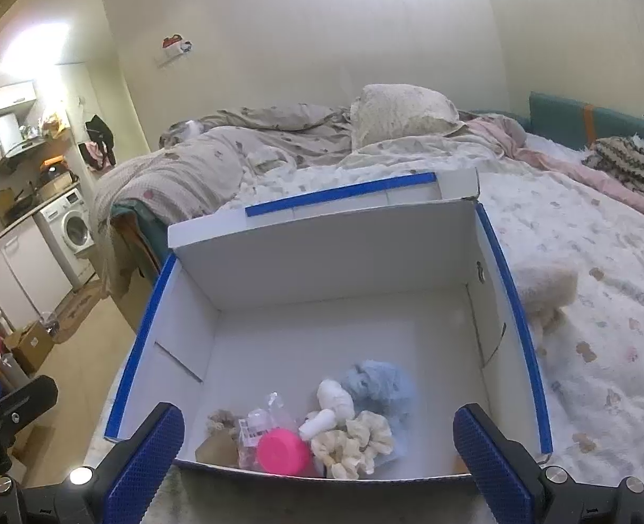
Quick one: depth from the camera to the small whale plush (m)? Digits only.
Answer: Not in view
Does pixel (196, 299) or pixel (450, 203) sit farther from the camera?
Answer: pixel (196, 299)
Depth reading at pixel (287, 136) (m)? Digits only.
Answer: 1.464
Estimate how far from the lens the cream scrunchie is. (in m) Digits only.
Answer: 0.212
